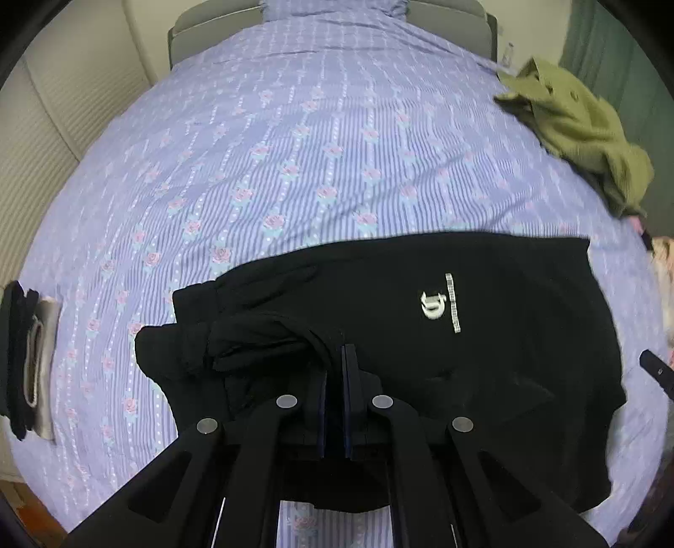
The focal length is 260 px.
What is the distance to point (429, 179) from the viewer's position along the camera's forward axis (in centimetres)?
29.6

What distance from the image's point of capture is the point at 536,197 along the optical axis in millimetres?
289

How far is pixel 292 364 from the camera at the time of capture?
5.99 inches

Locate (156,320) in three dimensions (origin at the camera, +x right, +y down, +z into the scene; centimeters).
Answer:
(-19.1, 3.7, 23.0)

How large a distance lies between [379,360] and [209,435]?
0.156 m

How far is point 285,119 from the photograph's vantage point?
358 mm

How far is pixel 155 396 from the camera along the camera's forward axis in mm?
199

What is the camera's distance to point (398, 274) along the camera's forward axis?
22.6 centimetres

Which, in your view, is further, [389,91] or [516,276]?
[389,91]

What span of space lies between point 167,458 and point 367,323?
6.99 inches

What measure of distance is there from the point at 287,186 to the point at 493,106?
0.569 m

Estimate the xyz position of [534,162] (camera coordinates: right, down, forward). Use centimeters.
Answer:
(36.8, -22.8, 32.8)

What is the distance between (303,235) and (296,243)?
11 mm

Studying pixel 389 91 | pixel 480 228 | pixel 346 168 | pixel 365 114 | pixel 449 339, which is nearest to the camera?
pixel 449 339

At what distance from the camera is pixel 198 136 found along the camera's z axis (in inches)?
14.35

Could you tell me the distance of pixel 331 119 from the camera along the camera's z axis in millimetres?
350

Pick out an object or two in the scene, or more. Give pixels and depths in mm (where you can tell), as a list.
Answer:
- pants (484, 337): 205 mm
- olive-green garment (581, 130)
- white logo (434, 304): 218 mm
- bed (294, 147): 322 mm

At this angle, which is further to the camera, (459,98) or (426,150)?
(459,98)
